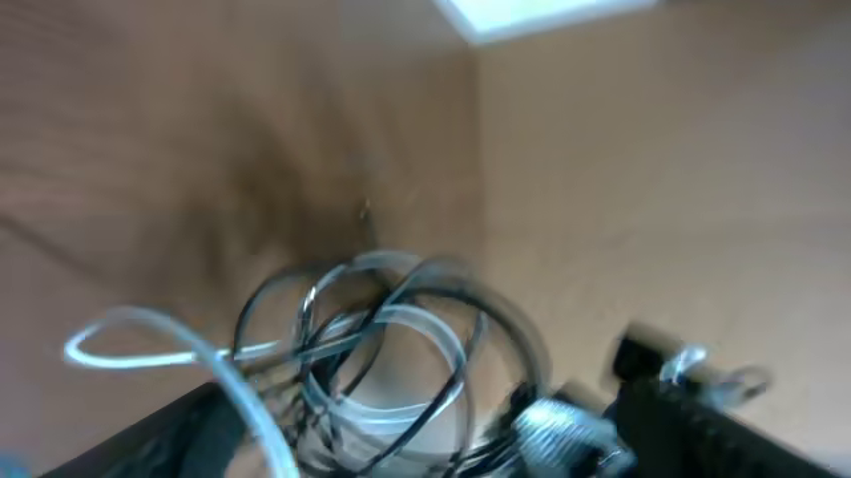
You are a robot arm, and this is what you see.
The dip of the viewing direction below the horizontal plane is 23°.
